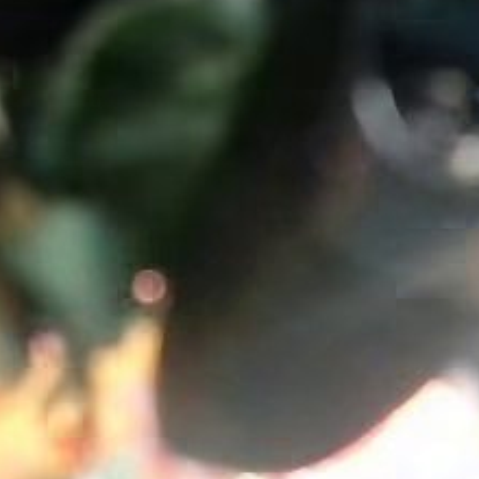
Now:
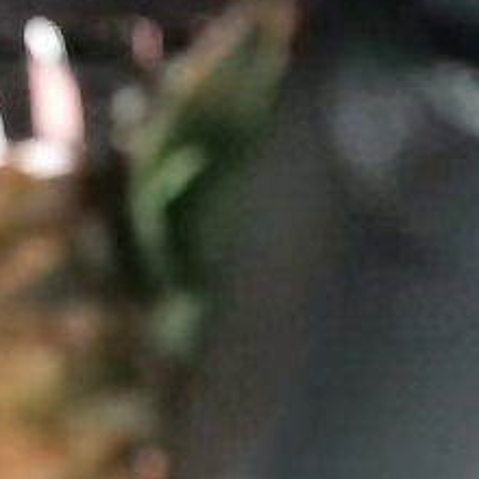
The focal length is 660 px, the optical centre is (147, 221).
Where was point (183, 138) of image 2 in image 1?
moved
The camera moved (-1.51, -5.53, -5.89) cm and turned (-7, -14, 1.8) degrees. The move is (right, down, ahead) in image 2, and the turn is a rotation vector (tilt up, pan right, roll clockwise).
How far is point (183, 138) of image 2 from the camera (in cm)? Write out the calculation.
Match in image 1: it moved, so can't triangulate
Estimated depth ~ 9.7 cm
